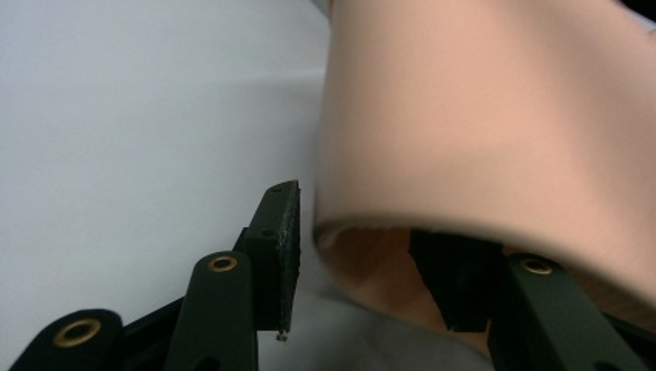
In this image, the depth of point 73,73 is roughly 0.167m.
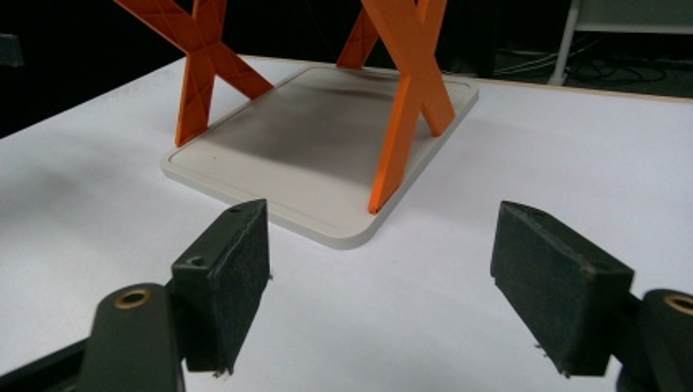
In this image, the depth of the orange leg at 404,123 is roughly 0.239m.
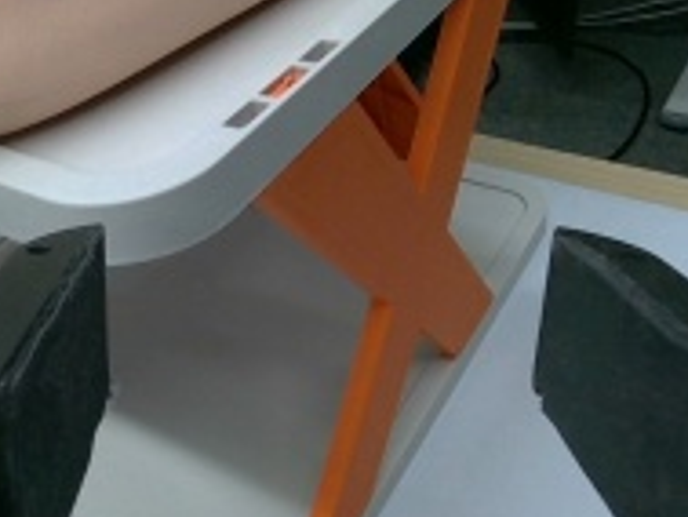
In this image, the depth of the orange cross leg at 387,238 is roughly 0.210m.
